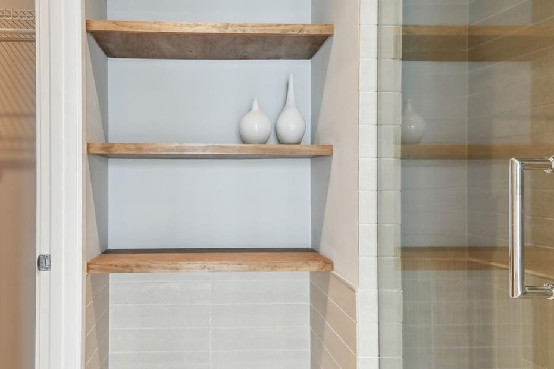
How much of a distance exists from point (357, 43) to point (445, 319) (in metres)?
0.76

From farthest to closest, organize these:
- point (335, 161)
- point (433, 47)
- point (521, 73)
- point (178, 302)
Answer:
point (178, 302), point (335, 161), point (433, 47), point (521, 73)

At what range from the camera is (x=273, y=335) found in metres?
2.05

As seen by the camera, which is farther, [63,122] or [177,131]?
[177,131]

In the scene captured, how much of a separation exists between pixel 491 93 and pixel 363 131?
1.44 feet

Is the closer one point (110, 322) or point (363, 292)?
point (363, 292)

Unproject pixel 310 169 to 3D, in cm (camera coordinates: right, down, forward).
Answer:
(13, -6, 210)

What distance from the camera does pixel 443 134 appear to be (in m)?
1.22

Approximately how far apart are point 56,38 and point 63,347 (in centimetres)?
90

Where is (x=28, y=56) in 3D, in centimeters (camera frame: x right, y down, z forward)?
(-100, -51, 191)

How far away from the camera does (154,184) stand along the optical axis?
1990mm

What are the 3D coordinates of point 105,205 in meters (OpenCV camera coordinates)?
(-0.67, 0.08, 1.90)

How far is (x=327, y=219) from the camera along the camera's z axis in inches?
70.7

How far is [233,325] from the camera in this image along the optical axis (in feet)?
6.64

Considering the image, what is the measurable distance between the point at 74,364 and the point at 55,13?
1.03 metres

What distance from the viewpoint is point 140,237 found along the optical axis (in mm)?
1980

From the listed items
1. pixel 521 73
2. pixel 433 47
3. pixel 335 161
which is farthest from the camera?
pixel 335 161

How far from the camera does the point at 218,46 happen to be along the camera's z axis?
5.97ft

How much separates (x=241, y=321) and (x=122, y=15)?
1.32 metres

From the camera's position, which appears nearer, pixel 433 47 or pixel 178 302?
pixel 433 47

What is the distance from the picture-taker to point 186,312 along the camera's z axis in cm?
199

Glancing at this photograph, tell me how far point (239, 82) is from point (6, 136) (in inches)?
38.2

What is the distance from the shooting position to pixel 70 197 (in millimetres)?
1413
